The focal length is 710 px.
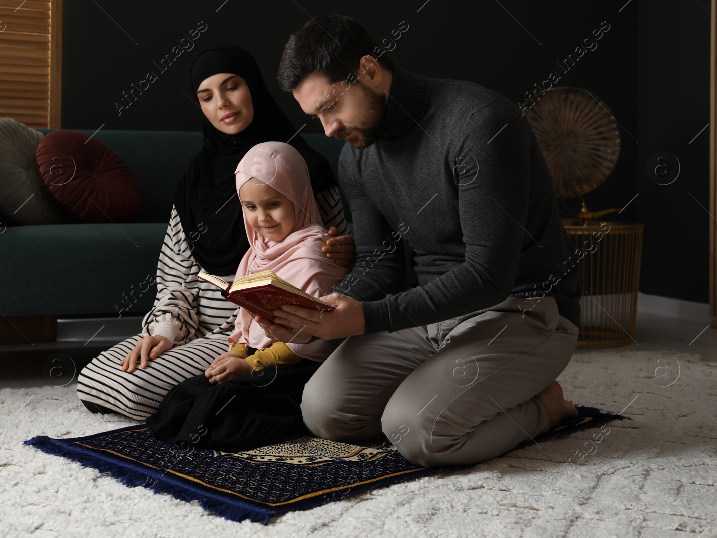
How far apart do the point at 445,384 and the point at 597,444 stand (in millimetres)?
426

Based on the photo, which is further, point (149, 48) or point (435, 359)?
point (149, 48)

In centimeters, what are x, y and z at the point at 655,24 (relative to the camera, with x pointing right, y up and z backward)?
(165, 135, -391)

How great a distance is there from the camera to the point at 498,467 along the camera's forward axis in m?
1.42

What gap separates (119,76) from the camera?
324cm

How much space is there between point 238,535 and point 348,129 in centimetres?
81

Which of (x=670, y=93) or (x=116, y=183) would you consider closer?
(x=116, y=183)

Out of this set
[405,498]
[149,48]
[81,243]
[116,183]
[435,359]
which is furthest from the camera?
[149,48]

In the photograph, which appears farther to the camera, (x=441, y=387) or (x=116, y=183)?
(x=116, y=183)

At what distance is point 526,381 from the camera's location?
1.49 m

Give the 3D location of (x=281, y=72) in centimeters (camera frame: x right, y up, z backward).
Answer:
(-16, 41, -147)

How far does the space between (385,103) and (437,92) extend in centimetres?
12

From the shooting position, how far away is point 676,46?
3.74 metres

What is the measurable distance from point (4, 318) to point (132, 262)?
1126 millimetres

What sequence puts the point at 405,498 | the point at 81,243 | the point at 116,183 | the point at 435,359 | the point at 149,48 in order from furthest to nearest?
the point at 149,48 → the point at 116,183 → the point at 81,243 → the point at 435,359 → the point at 405,498

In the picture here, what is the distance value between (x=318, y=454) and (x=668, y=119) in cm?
312

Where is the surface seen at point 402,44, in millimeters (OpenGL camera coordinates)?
(233, 1194, -3753)

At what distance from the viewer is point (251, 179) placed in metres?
1.77

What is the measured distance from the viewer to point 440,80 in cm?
157

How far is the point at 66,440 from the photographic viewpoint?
156cm

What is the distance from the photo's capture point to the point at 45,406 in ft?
6.18

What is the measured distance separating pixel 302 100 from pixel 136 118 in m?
2.08

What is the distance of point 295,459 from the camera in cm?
146
